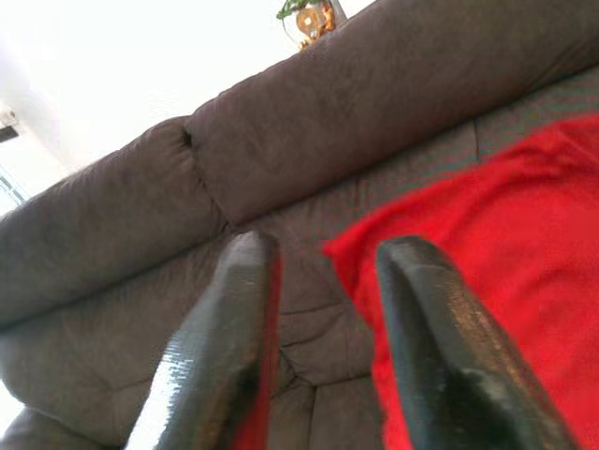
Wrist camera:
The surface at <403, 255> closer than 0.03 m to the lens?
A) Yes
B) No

B

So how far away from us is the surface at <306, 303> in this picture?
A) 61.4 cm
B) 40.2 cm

A

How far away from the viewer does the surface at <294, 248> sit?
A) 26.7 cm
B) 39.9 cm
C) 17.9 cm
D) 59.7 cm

D

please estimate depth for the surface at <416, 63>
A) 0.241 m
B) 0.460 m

B

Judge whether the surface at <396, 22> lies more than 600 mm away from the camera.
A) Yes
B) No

B

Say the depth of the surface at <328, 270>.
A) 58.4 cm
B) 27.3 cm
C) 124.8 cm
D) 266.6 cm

A

